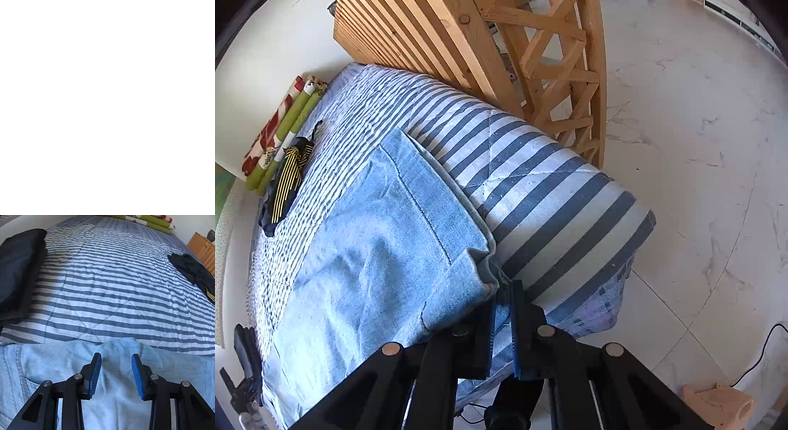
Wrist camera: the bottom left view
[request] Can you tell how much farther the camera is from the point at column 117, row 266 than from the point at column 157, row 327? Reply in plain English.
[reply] Roughly 70 millimeters.
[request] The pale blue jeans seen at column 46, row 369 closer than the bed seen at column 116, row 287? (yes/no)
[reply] yes
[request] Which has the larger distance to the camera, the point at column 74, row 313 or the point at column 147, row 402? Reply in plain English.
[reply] The point at column 74, row 313 sits farther back.
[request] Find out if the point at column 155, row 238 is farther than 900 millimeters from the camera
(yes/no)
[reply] no
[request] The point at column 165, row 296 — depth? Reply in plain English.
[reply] The depth is 257 millimeters.
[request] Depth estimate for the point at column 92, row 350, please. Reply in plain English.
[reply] Roughly 168 millimeters from the viewpoint.
